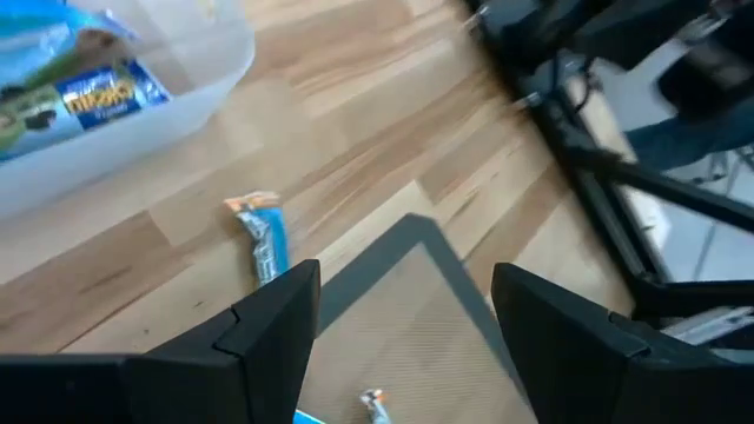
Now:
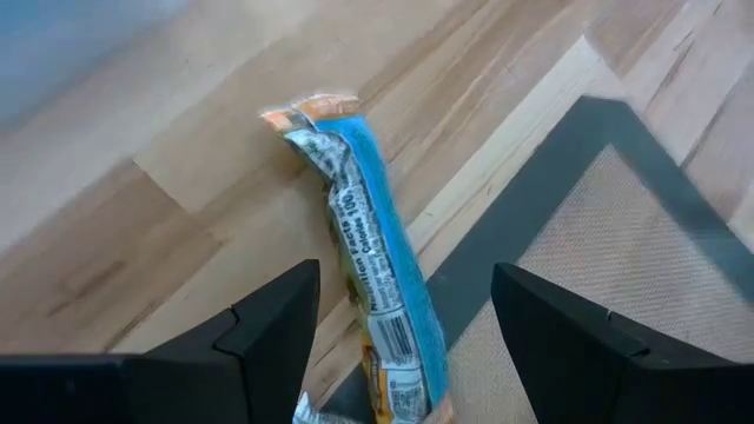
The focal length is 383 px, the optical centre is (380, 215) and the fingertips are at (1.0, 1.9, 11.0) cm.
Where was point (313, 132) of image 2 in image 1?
[252, 214]
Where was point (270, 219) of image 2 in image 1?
[217, 256]
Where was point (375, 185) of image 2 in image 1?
[279, 247]
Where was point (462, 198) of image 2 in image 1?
[330, 259]
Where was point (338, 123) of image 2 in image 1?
[266, 210]
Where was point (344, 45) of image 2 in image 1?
[276, 167]
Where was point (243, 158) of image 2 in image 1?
[208, 221]
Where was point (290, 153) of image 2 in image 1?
[236, 223]
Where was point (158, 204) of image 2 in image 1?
[156, 238]
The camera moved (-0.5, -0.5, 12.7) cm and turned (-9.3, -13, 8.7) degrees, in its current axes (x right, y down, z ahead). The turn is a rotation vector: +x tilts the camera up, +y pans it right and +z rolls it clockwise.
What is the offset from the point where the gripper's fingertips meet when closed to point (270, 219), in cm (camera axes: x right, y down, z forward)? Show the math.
Match in image 1: (217, 256)
Lens distortion: small
Corrected for the turn = (217, 256) rotated by (9.3, 13, -8.7) degrees = (316, 209)
Disparity in x = 316 - 270 = 46 px
Pixels from centre = 316 - 380 = -64 px
Depth = (focal length * move right - pixels from centre * move ahead) / disparity = (383 * (-0.5) - (-64) * 12.7) / 46 = (-191.5 - (-812.8)) / 46 = 621.3 / 46 = 13.5 cm
Right of the camera = (x - centre x) * depth / focal length = (270 - 380) * 13.5 / 383 = -3.9 cm
Down from the camera = (y - centre y) * depth / focal length = (219 - 215) * 13.5 / 383 = 0.1 cm
From the fingertips = (right, down, depth) - fingertips = (-3.9, 0.1, 13.5) - (1.0, 1.9, 11.0) = (-4.9, -1.8, 2.5) cm
Between the fingers? no
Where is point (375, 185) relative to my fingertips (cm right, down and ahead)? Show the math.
Match in image 1: (279, 247)
Lens distortion: small
Corrected for the turn = (279, 247) rotated by (9.3, 13, -8.7) degrees = (369, 193)
Disparity in y = 193 - 185 = 8 px, too small to triangulate
Depth by eye ≈ 12.2 cm
Right of the camera = (x - centre x) * depth / focal length = (375 - 380) * 12.2 / 383 = -0.2 cm
Down from the camera = (y - centre y) * depth / focal length = (185 - 215) * 12.2 / 383 = -1.0 cm
From the fingertips = (right, down, depth) - fingertips = (-0.2, -1.0, 12.2) - (1.0, 1.9, 11.0) = (-1.2, -2.9, 1.2) cm
Between the fingers? no
